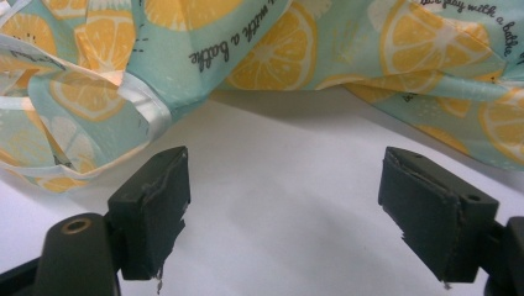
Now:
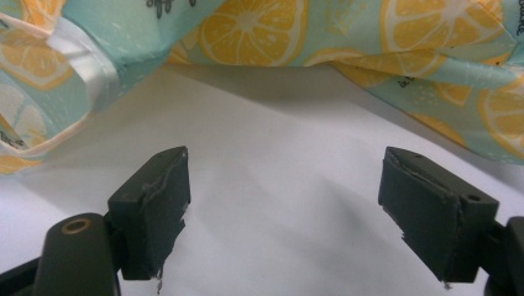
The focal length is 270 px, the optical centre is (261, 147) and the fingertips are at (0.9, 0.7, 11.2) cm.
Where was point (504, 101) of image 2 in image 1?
[502, 112]
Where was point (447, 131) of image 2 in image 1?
[451, 140]
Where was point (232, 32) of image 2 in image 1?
[251, 63]
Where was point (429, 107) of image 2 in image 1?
[432, 119]
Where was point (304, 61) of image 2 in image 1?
[315, 85]
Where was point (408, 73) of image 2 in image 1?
[409, 89]
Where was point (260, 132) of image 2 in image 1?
[277, 147]
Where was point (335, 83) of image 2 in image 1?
[345, 100]
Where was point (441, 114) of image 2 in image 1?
[444, 125]
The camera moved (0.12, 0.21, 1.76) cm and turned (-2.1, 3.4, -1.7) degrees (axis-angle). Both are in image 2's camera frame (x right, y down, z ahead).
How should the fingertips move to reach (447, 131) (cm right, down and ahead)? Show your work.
Same point in image 1: (451, 140)
Lens distortion: small
Without the rotation = (451, 140) rotated by (2.1, -3.4, 1.7) degrees = (428, 136)
Disparity in x = 428 − 447 = -19 px
Pixels from centre = 428 − 261 = 167 px
Depth = (focal length × move right − pixels from centre × move ahead) ÷ disparity = (270 × 0.12 − 167 × 1.76) ÷ (-19) = (32.4 − 293.92) ÷ (-19) = -261.52 ÷ (-19) = 13.8 cm
Right of the camera = (x − centre x) × depth ÷ focal length = (447 − 261) × 13.8 ÷ 270 = 9.5 cm
Down from the camera = (y − centre y) × depth ÷ focal length = (131 − 147) × 13.8 ÷ 270 = -0.8 cm
Offset = (right, down, depth) − fingertips = (9.5, -0.8, 13.8) − (0.9, 0.7, 11.2) = (8.6, -1.5, 2.6) cm
Between the fingers? no
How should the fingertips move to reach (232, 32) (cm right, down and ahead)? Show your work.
Same point in image 1: (251, 63)
Lens distortion: small
Without the rotation = (251, 63) rotated by (2.1, -3.4, 1.7) degrees = (237, 51)
Disparity in y = 51 − 32 = 19 px
Pixels from centre = 51 − 147 = -96 px
Depth = (focal length × move down − pixels from centre × move ahead) ÷ disparity = (270 × 0.21 − (-96) × 1.76) ÷ 19 = (56.7 − (-168.96)) ÷ 19 = 225.66 ÷ 19 = 11.9 cm
Right of the camera = (x − centre x) × depth ÷ focal length = (232 − 261) × 11.9 ÷ 270 = -1.3 cm
Down from the camera = (y − centre y) × depth ÷ focal length = (32 − 147) × 11.9 ÷ 270 = -5.1 cm
Offset = (right, down, depth) − fingertips = (-1.3, -5.1, 11.9) − (0.9, 0.7, 11.2) = (-2.2, -5.8, 0.7) cm
Between the fingers? no
